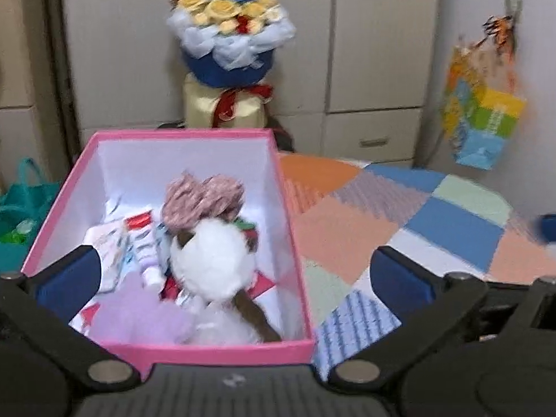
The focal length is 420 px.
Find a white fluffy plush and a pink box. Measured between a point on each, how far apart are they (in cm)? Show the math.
White fluffy plush: pixel (215, 265), depth: about 35.4 cm
Pink box: pixel (127, 166), depth: about 49.4 cm
Difference in the image plane: about 13.6 cm
Depth difference = 49.4 - 35.4 = 14.0 cm
Distance = sqrt(difference in the image plane^2 + depth difference^2) = sqrt(13.6^2 + 14.0^2) = 19.5 cm
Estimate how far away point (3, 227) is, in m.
1.015
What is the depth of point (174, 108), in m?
1.139
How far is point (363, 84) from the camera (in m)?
1.194
